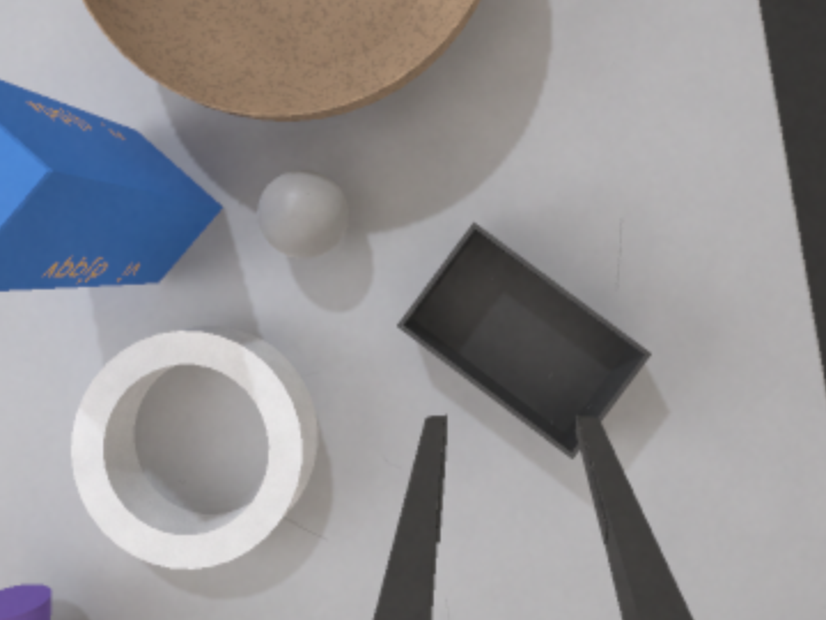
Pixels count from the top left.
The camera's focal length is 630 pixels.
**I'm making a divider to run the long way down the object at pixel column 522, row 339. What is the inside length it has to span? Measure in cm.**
8.9 cm.

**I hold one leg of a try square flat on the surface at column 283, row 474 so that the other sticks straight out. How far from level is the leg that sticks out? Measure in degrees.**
89 deg.

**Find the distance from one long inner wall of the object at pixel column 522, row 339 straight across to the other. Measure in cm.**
5.1 cm.

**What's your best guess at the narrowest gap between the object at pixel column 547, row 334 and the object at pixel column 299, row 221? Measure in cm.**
4.5 cm.

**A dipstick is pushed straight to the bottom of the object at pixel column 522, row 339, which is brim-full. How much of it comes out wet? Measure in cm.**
3.1 cm.

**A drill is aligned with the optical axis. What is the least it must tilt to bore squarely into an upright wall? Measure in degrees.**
81 deg.

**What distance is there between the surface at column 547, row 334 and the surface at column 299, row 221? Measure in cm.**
12.3 cm.

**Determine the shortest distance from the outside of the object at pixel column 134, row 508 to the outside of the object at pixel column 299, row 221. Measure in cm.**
4.4 cm.

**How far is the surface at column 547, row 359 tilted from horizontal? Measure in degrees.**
0 deg.

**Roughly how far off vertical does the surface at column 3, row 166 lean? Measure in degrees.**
90 deg.

